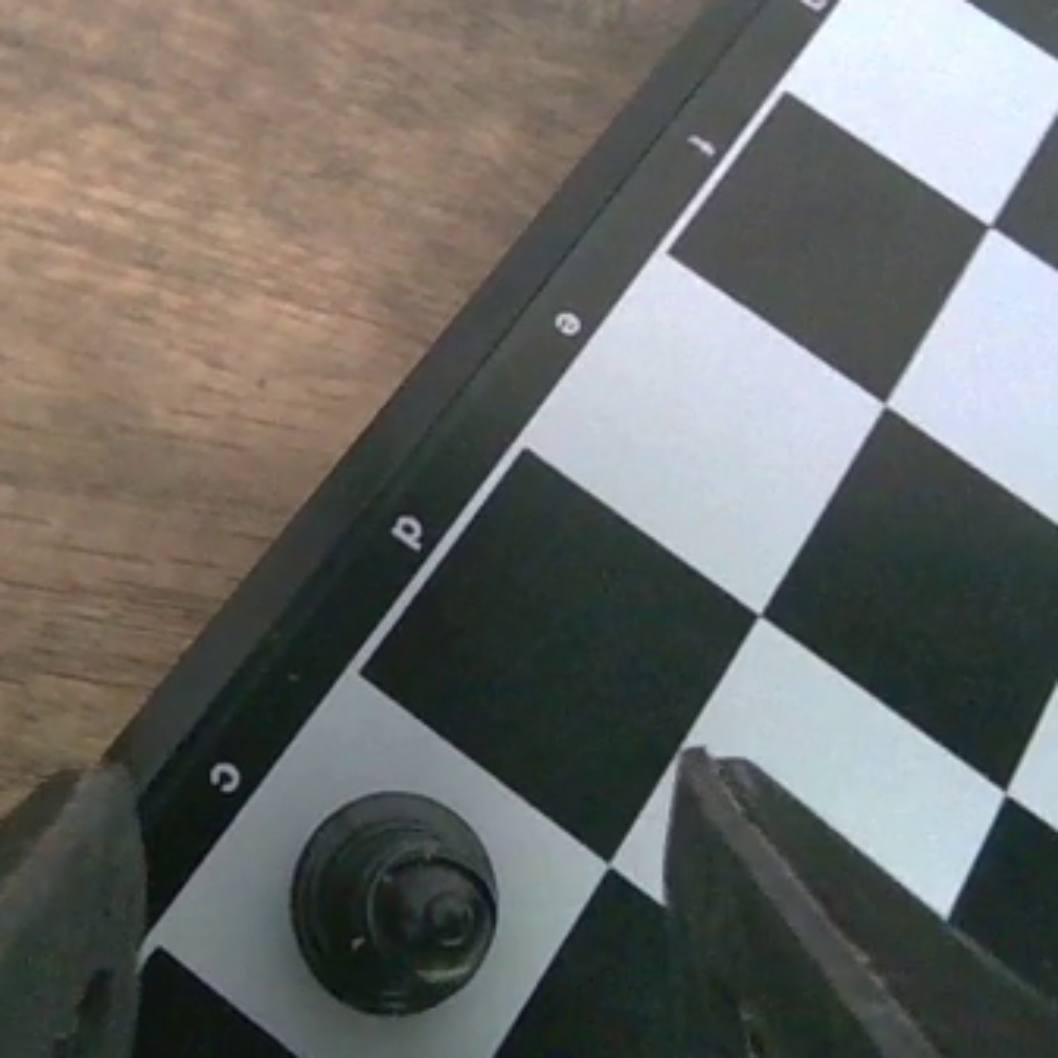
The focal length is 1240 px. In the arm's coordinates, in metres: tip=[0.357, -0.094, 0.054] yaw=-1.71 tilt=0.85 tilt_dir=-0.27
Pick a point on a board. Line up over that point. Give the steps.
Board: at (905, 441)
Spot straight below the gripper: (375, 851)
Gap right in the image: about 0.063 m
Gap up in the image: about 0.046 m
Image right, in the arm's axes = (cos(yaw), sin(yaw)) = (cos(-1.71), sin(-1.71)) = (-0.139, -0.990)
Image up, in the arm's axes = (-sin(yaw), cos(yaw)) = (0.990, -0.139)
Move = gap right * image right + gap up * image up = 0.063 * (-0.139, -0.990) + 0.046 * (0.990, -0.139) = (0.037, -0.069) m
New position = tip + move = (0.357, -0.094) + (0.037, -0.069) = (0.394, -0.163) m
Length of the move = sqrt(0.037^2 + (-0.069)^2) = 0.078 m
Lined up to begin with (within 0.02 m)? 0.078 >= 0.02, so no
